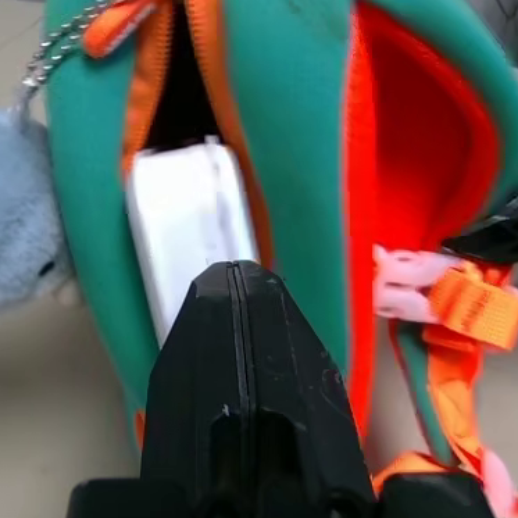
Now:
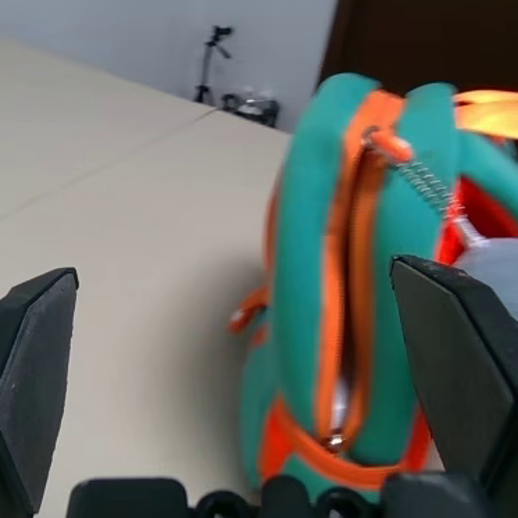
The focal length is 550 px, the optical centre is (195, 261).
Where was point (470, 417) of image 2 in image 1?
on the gripper
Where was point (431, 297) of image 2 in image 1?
on the gripper
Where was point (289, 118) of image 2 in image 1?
hidden
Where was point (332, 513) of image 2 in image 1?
on the gripper
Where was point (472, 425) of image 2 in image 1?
on the gripper
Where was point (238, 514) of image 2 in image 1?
on the gripper
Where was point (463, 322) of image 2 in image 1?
on the gripper
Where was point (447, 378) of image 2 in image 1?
on the gripper
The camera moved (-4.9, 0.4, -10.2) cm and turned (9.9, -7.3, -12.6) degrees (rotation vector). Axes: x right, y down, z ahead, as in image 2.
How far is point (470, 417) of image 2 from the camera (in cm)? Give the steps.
In image 1: it moves with the camera, so can't triangulate
Depth ≈ 8.8 cm
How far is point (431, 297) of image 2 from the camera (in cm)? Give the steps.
In image 1: it moves with the camera, so can't triangulate
Depth ≈ 10.4 cm
